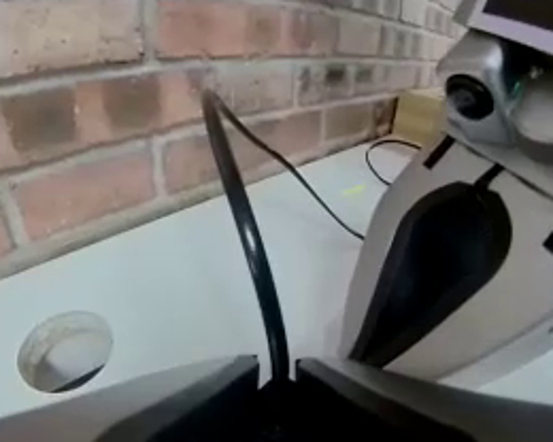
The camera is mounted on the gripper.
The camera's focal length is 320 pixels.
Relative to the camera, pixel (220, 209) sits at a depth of 303 mm.
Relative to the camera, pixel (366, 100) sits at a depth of 470 mm.
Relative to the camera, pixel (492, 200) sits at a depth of 94 mm.
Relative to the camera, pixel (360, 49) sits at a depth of 402 mm.
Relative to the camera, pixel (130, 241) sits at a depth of 250 mm.
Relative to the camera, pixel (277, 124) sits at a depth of 347 mm.
